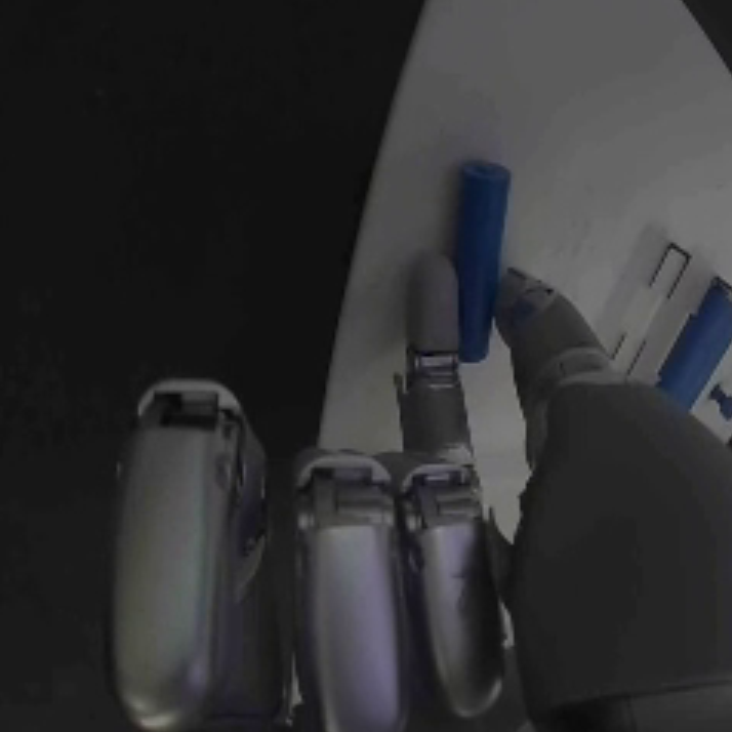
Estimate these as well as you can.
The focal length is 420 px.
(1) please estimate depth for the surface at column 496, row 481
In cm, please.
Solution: 19.1 cm
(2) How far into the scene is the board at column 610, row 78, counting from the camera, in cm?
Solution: 10.9 cm
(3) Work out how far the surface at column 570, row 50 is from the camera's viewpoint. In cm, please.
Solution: 10.4 cm
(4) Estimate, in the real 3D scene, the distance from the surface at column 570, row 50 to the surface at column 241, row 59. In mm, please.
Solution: 93 mm
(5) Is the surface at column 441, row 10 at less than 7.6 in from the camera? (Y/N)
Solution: Y
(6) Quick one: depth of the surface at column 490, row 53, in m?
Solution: 0.101 m
